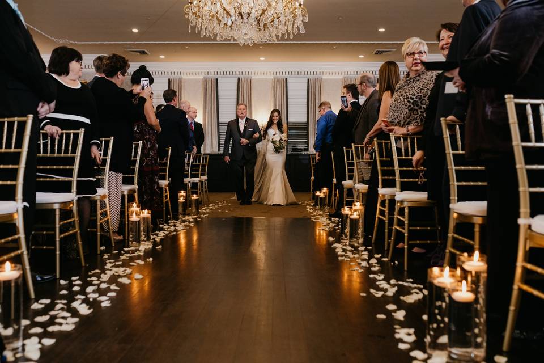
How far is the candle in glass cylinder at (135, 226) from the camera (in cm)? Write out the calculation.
Endpoints: (132, 211), (132, 243)
Physical size ~ 26.7 cm
Size in pixels = 243 - 211 = 32 px
Focal length ~ 440 px
Depth = focal length * physical size / size in pixels = 440 * 26.7 / 32 = 367.1 cm
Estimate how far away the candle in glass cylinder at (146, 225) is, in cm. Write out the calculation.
Endpoints: (145, 209), (146, 240)
Physical size ~ 27.8 cm
Size in pixels = sqrt((146 - 145)**2 + (240 - 209)**2) = 31 px
Depth = focal length * physical size / size in pixels = 440 * 27.8 / 31 = 394.6 cm
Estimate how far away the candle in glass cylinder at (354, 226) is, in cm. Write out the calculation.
Endpoints: (354, 210), (353, 241)
Physical size ~ 26.4 cm
Size in pixels = sqrt((354 - 353)**2 + (241 - 210)**2) = 31 px
Depth = focal length * physical size / size in pixels = 440 * 26.4 / 31 = 374.7 cm
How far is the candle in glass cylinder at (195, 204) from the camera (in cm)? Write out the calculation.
Endpoints: (195, 194), (196, 215)
Physical size ~ 29.4 cm
Size in pixels = sqrt((196 - 195)**2 + (215 - 194)**2) = 21 px
Depth = focal length * physical size / size in pixels = 440 * 29.4 / 21 = 616.0 cm
